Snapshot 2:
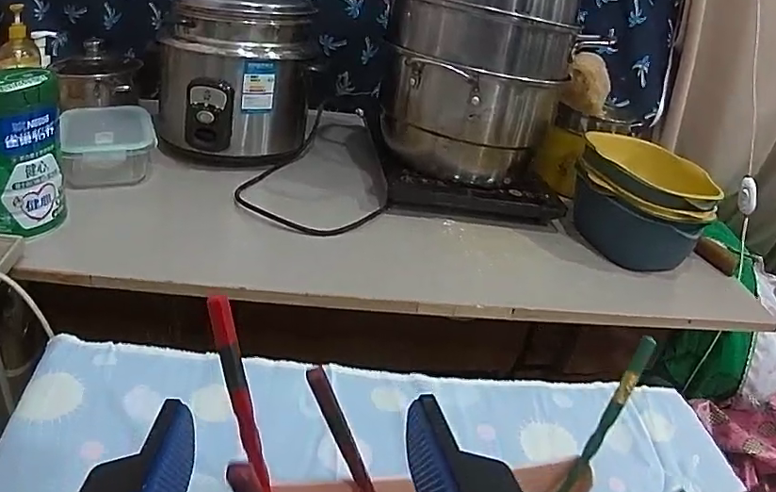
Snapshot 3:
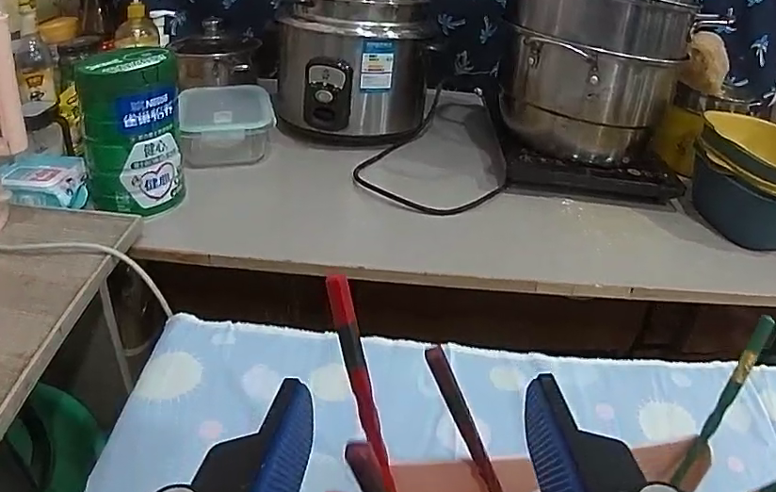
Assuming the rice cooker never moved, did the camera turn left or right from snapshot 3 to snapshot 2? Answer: right
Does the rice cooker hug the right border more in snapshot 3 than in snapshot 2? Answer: yes
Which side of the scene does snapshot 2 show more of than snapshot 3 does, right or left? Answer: right
